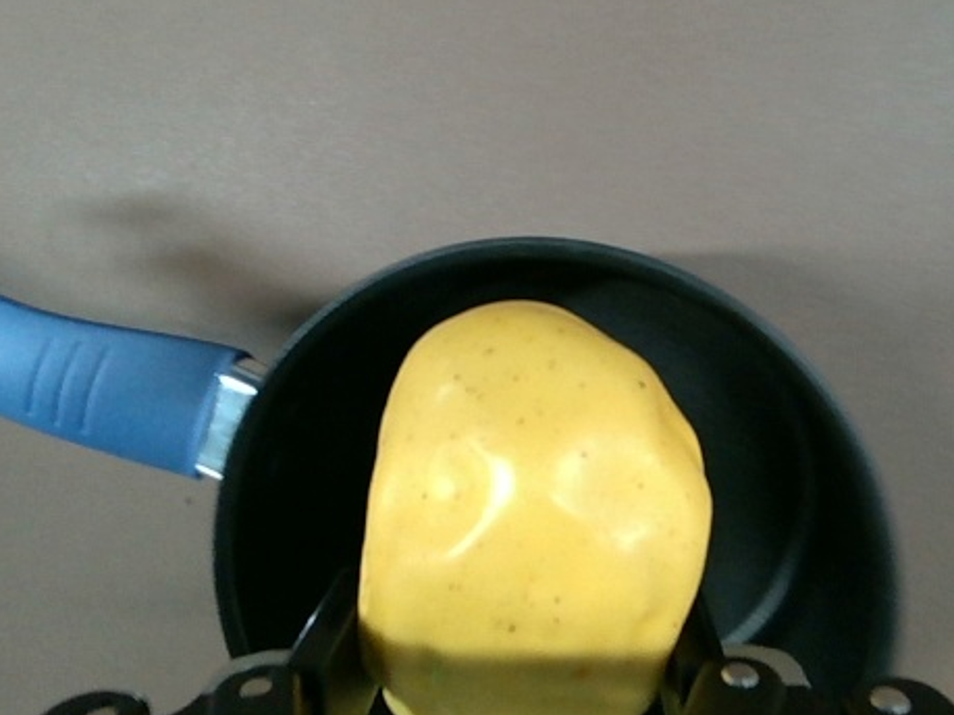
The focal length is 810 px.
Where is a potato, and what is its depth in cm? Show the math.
Position in the image: (539, 506)
Opposite edges: (368, 510), (700, 567)
Size in pixels = sqrt((700 - 368)**2 + (567 - 510)**2) = 337 px
True size ~ 5.5 cm
Depth = focal length * true size / size in pixels = 810 * 5.5 / 337 = 13.2 cm
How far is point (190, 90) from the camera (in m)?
0.29
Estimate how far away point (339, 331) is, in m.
0.20
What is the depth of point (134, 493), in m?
0.30
